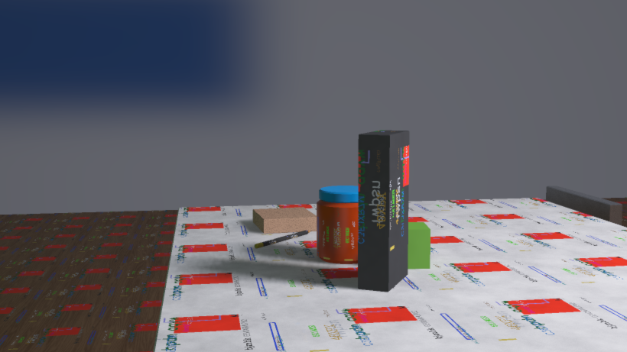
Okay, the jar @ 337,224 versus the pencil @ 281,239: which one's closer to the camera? It looks like the jar is nearer.
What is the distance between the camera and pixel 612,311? It's about 812 mm away.
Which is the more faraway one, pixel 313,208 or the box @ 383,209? Pixel 313,208, it's more distant.
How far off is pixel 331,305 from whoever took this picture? Around 841 mm.
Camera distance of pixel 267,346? Somewhere near 712 mm.
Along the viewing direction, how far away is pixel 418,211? Looks like 1464 mm.
